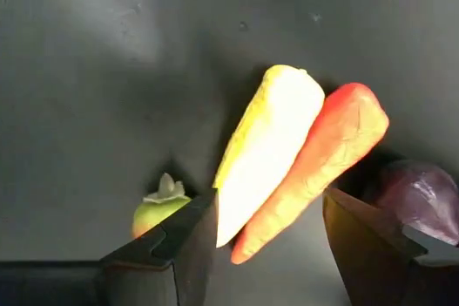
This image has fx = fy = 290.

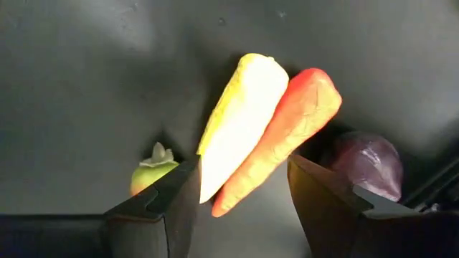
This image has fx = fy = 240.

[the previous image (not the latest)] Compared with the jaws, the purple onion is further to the right in the image.
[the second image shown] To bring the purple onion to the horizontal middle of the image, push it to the left.
